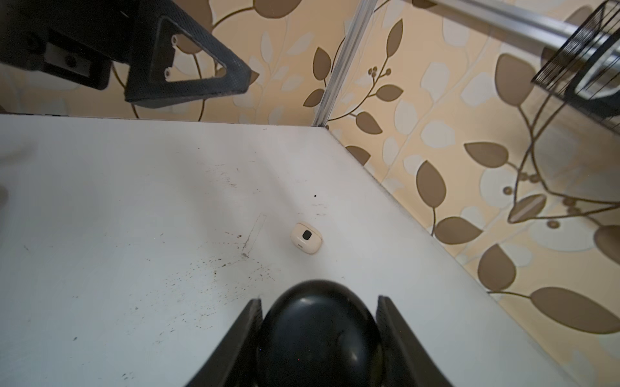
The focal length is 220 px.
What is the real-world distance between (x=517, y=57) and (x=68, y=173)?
77.5 cm

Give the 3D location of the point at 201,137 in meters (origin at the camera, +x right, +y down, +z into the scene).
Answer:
(-0.250, -0.101, 0.468)

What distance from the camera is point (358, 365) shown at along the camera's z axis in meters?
0.08

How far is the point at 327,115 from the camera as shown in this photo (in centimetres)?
80.0

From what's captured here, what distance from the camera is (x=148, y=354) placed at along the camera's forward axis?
0.21 metres

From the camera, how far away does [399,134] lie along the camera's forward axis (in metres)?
0.61

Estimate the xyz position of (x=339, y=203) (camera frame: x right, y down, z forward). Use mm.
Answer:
(51, 33, 497)

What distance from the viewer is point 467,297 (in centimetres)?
44.4

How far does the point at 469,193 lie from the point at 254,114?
0.61 metres

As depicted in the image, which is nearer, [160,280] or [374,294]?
[160,280]

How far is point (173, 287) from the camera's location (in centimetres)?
25.6

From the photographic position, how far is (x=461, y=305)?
42.0cm

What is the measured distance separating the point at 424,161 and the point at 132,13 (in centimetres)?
59.3

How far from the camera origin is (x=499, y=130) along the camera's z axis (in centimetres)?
45.6

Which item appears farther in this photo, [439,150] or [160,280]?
[439,150]

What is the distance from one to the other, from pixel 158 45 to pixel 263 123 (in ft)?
1.91

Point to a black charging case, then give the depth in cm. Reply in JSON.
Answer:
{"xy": [322, 334], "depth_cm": 8.1}

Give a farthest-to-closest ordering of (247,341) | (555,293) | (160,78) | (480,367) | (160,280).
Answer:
(555,293), (480,367), (160,280), (160,78), (247,341)
